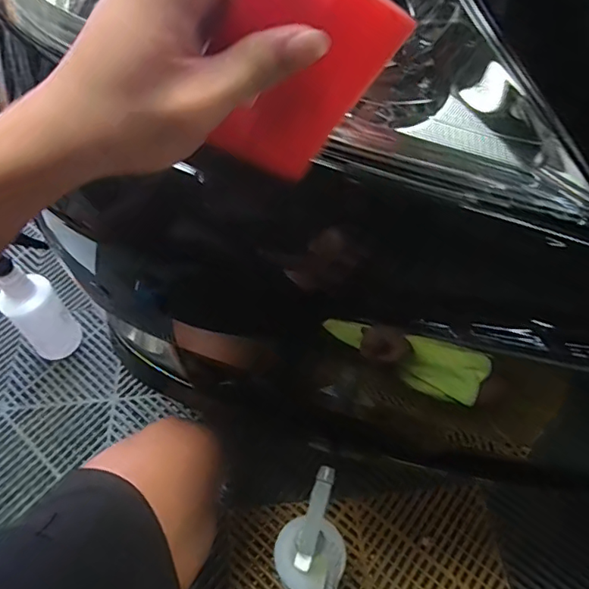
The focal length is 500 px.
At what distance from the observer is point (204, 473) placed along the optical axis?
58.6 cm

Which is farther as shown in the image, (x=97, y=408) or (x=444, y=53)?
(x=97, y=408)

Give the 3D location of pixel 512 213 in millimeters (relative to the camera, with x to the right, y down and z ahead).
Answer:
(136, -51, 313)

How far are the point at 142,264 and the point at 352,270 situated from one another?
29.5 centimetres

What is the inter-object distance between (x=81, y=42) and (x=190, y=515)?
488mm

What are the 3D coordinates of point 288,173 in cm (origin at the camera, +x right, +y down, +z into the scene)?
(-0.3, -6.7, 27.7)

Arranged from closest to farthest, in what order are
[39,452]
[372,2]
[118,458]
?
[372,2], [118,458], [39,452]

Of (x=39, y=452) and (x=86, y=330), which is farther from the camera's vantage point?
(x=86, y=330)

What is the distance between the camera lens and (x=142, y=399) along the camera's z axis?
0.901 m

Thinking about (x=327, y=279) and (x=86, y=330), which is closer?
(x=327, y=279)

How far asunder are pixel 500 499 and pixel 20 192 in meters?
0.792

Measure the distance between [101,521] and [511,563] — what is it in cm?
57.7

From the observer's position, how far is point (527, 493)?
778 mm

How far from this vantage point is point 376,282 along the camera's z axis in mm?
727

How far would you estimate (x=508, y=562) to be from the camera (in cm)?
73.9

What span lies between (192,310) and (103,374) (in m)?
0.279

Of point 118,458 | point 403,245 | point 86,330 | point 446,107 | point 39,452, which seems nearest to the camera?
point 446,107

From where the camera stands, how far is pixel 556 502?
2.512 feet

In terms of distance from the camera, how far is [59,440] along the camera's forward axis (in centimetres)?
86.2

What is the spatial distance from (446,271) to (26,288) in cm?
64.7

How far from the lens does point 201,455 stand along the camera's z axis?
59.2cm

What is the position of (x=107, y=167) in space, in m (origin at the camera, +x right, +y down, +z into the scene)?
(-0.087, -0.059, 0.233)

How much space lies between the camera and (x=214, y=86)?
0.684 ft
